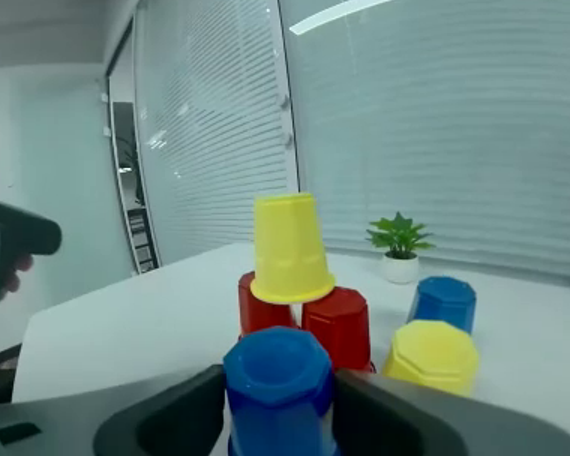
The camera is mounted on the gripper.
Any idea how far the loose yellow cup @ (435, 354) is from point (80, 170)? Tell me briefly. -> The vector from the loose yellow cup @ (435, 354) to point (80, 170) has a length of 2513 millimetres.
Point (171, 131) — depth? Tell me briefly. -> The depth of point (171, 131) is 941 millimetres.
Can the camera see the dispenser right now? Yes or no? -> No.
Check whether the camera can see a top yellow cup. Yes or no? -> Yes.
